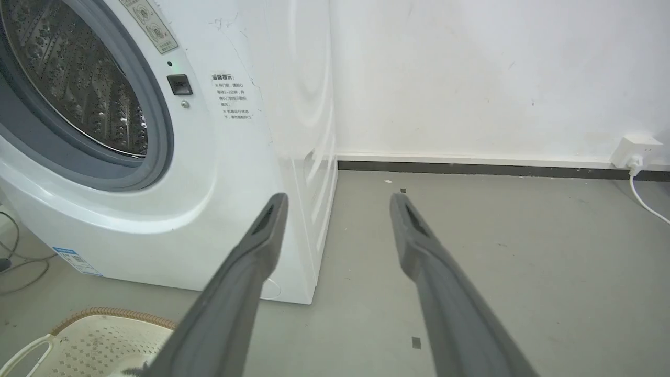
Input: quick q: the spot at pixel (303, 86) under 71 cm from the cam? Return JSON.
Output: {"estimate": true}
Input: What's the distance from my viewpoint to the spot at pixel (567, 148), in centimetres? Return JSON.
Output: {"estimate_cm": 77.6}
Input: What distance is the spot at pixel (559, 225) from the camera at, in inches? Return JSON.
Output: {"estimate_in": 27.3}
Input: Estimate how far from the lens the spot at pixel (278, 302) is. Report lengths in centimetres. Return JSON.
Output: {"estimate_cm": 58.4}
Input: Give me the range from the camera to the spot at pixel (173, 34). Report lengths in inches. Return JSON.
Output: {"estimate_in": 9.8}
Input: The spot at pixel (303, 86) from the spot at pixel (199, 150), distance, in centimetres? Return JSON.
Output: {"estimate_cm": 19.1}
